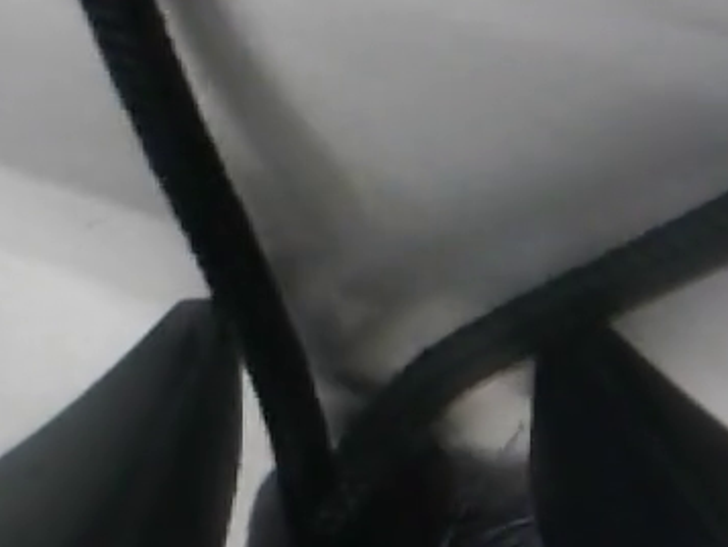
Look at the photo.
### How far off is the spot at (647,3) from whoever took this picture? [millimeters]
About 87 millimeters

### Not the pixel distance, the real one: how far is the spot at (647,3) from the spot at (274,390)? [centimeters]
About 6.5 centimeters

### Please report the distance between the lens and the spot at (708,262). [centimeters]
About 10.4 centimeters

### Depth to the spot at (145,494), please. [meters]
About 0.083 meters

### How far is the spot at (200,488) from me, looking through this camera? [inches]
About 4.1 inches

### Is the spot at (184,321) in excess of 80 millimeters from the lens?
Yep

